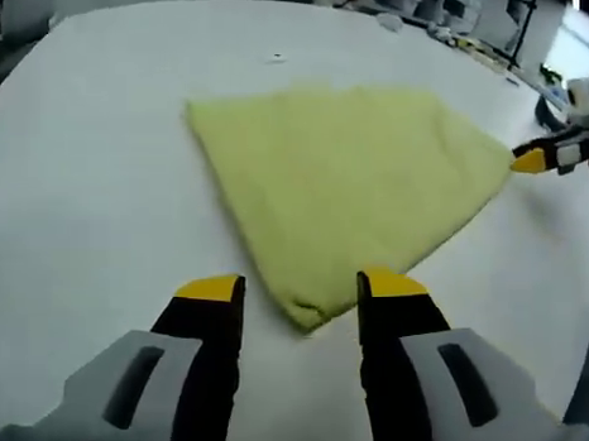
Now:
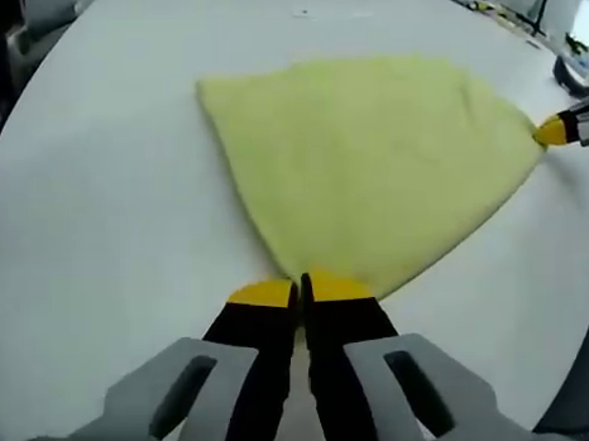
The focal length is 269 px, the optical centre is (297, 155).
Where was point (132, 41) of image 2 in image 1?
[87, 78]
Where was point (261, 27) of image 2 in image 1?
[230, 71]
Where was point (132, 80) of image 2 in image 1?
[78, 134]
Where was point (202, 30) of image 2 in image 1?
[164, 72]
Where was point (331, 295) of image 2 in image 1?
on the gripper
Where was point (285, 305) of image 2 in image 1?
on the gripper
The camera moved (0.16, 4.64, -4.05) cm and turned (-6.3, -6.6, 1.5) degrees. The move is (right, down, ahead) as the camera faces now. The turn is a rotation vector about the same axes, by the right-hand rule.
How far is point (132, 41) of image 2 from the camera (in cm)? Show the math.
Match in image 1: (87, 78)
Lens distortion: too large to triangulate
Depth by eye ~ 31.7 cm
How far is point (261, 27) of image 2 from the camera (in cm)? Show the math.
Match in image 1: (230, 71)
Lens distortion: too large to triangulate
Depth by eye ~ 36.0 cm
